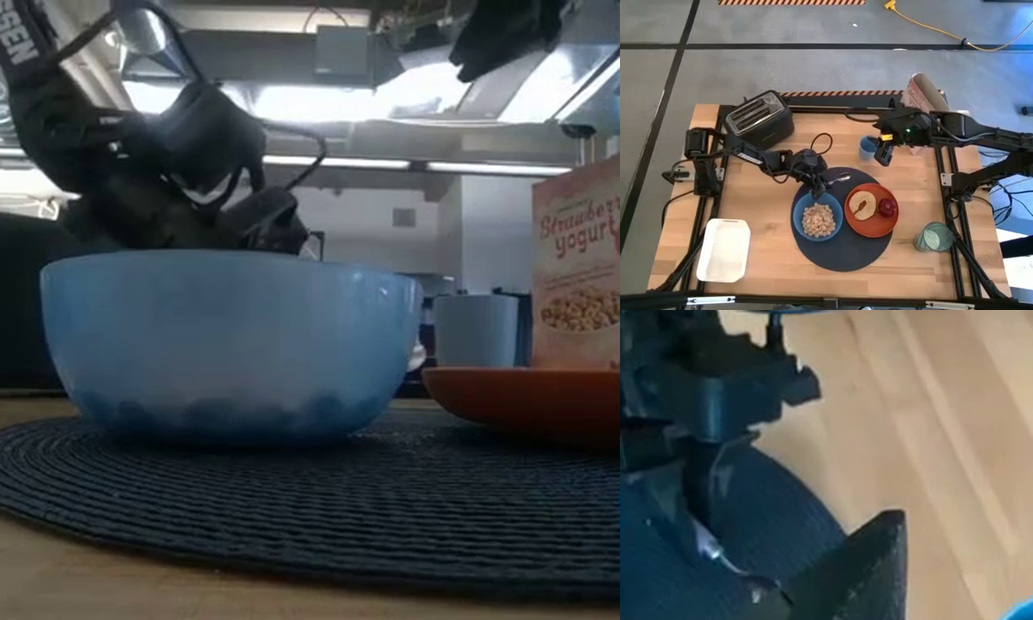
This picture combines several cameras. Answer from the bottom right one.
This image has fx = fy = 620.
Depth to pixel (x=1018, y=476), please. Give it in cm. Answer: 42.6 cm
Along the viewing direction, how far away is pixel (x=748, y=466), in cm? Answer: 43.9 cm
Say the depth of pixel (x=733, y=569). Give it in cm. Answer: 40.3 cm
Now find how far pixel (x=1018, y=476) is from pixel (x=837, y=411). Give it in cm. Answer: 13.9 cm
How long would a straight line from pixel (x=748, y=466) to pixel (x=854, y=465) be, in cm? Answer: 7.2 cm
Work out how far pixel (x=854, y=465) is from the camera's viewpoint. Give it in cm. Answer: 43.8 cm
